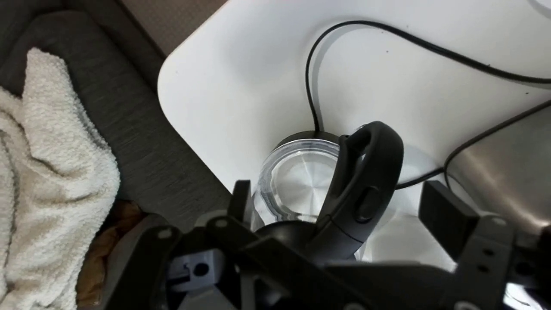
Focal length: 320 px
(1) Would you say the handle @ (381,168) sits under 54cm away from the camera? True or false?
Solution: true
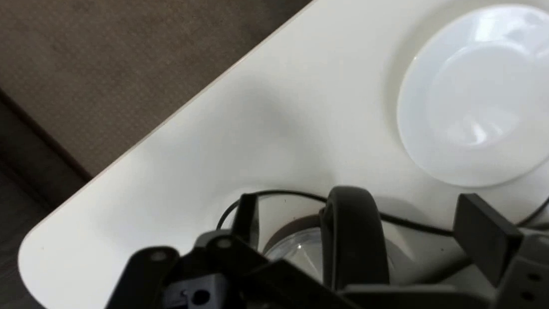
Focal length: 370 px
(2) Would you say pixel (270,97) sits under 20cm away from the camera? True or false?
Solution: false
